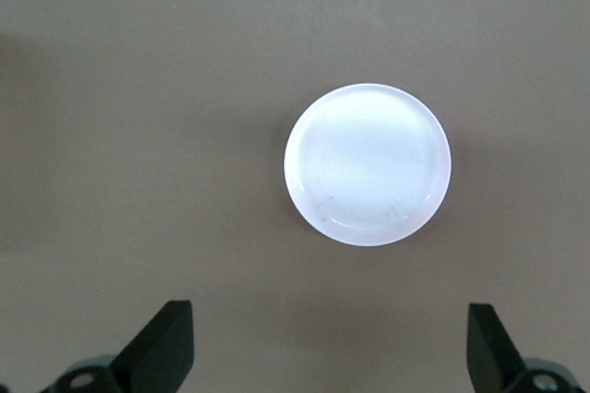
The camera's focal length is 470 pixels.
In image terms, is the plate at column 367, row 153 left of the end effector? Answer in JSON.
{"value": false}
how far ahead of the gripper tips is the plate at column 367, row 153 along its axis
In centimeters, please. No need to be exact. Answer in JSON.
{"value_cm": 37}
